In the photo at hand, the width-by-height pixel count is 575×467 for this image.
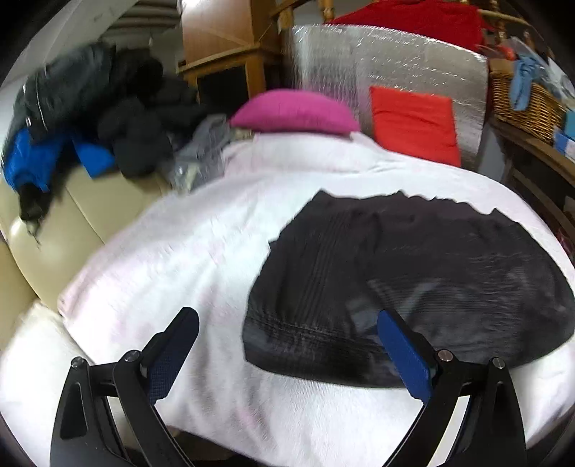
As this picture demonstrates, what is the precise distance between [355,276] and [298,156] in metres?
0.51

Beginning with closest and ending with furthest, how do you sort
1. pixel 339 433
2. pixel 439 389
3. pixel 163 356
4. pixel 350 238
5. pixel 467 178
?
pixel 439 389 < pixel 163 356 < pixel 339 433 < pixel 350 238 < pixel 467 178

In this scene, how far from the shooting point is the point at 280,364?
171 millimetres

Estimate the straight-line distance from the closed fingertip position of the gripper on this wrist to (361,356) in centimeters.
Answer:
8.3

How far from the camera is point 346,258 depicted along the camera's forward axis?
22.8cm

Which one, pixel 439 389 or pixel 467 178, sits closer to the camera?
pixel 439 389

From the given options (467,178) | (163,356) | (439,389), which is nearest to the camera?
(439,389)

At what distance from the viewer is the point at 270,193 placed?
0.48m

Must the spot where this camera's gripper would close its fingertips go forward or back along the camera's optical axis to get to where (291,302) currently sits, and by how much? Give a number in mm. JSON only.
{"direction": "forward", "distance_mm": 65}

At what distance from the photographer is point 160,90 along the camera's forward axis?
46.5cm

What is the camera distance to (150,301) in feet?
0.93

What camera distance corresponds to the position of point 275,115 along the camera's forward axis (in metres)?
0.58

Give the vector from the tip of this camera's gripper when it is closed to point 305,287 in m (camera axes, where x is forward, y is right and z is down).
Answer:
(0.075, 0.018, 0.004)

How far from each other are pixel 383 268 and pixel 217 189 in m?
0.47

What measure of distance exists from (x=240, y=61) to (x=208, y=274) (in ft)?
2.97

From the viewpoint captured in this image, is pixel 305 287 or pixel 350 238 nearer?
pixel 305 287

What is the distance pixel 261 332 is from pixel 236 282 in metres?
0.12

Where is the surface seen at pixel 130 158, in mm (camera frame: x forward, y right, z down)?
(406, -377, -214)

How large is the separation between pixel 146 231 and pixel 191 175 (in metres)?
0.21

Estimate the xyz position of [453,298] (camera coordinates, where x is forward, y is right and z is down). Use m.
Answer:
(0.154, 0.153, 0.047)

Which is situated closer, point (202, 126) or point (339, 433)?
point (339, 433)

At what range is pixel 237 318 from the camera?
25.2 cm

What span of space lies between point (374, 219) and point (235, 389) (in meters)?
0.27

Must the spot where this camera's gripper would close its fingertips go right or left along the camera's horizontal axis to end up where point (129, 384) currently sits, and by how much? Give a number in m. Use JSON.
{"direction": "left", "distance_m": 0.052}

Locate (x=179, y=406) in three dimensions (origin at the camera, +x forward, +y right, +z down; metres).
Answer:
(0.180, -0.122, 0.183)

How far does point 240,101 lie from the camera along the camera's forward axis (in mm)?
820

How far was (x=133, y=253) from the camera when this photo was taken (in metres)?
0.38
